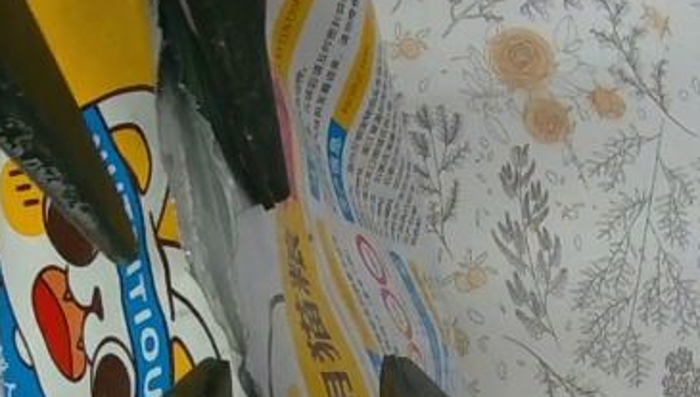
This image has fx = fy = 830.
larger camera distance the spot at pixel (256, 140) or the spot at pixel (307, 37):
The spot at pixel (307, 37)
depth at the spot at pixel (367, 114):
11 in
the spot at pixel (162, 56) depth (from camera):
6 in
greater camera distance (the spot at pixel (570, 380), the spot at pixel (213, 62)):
The spot at pixel (570, 380)
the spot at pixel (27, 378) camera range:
10 in
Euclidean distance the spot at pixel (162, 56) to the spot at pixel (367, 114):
5 in
